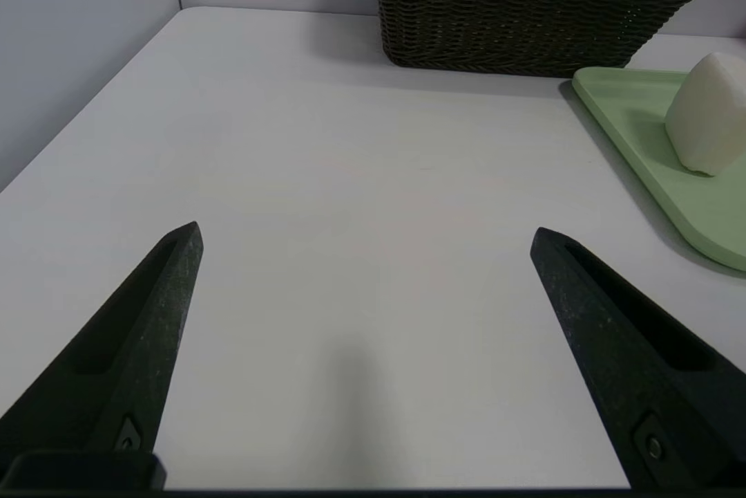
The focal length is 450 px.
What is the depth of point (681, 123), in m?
0.34
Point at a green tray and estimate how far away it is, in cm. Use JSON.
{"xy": [716, 206], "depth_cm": 29.0}
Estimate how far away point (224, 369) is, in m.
0.20
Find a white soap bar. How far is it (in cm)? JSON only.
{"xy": [720, 115], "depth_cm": 29.5}
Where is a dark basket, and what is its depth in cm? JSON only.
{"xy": [514, 37], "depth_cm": 40.5}
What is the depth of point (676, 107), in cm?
34.8
